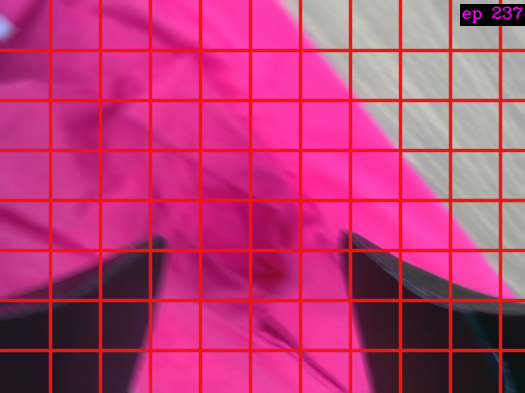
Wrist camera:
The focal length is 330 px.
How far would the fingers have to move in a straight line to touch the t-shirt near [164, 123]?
About 89 mm
